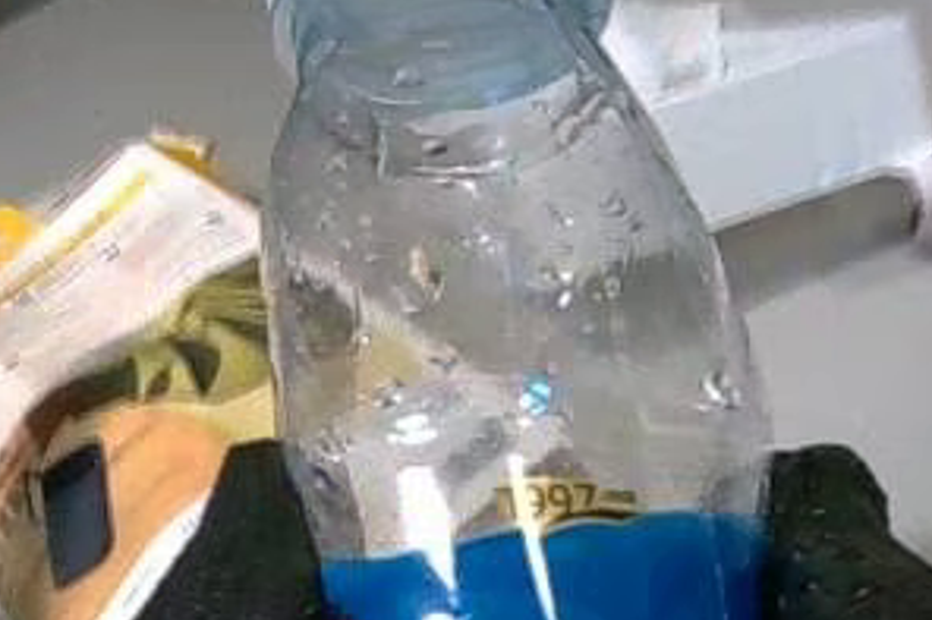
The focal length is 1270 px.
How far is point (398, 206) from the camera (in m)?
0.091
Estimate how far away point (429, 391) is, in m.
0.084
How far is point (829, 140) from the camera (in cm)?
28.1
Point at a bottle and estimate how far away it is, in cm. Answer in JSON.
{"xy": [524, 599], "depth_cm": 7.5}
